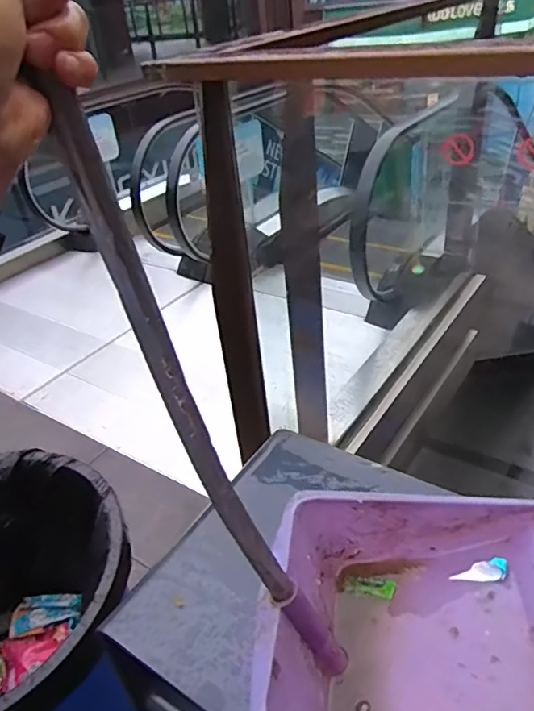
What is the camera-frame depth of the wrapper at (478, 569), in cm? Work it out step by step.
Edge pixels: (450, 576), (508, 574)
Physical span across the view ≈ 5.3 cm
Span in the image = sqrt((508 - 450)^2 + (576 - 574)^2) = 58 px
Focal length ≈ 550 px
Depth = focal length * physical span / span in the image = 550 * 5.3 / 58 = 50.3 cm
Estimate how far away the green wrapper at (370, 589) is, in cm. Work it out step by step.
Edge pixels: (346, 581), (395, 591)
Physical span across the view ≈ 4.9 cm
Span in the image = sqrt((395 - 346)^2 + (591 - 581)^2) = 50 px
Depth = focal length * physical span / span in the image = 550 * 4.9 / 50 = 53.9 cm
